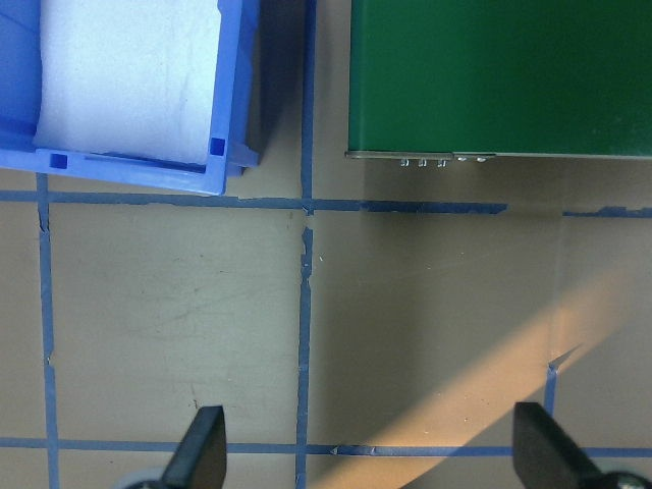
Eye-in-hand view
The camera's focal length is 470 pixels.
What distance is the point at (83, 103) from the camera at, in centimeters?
39.3 centimeters
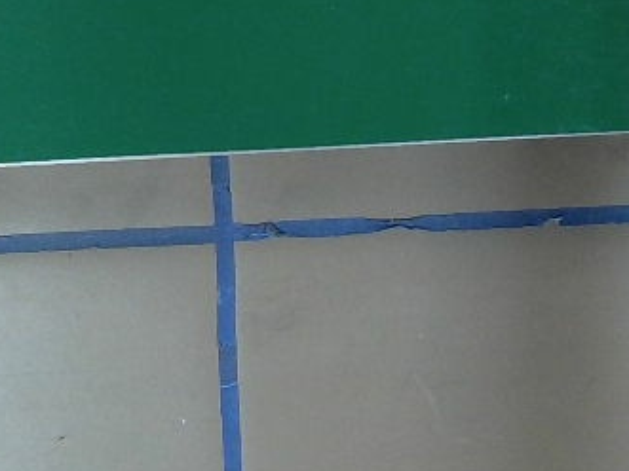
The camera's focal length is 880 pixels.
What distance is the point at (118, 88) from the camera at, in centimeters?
38.2 centimeters
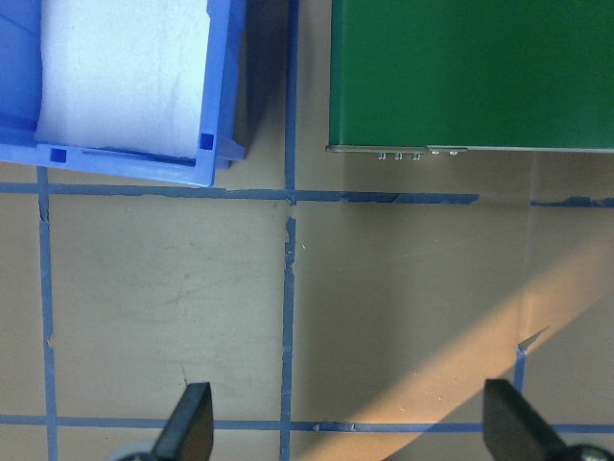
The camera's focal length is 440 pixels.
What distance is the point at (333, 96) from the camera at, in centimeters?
35.7 centimeters
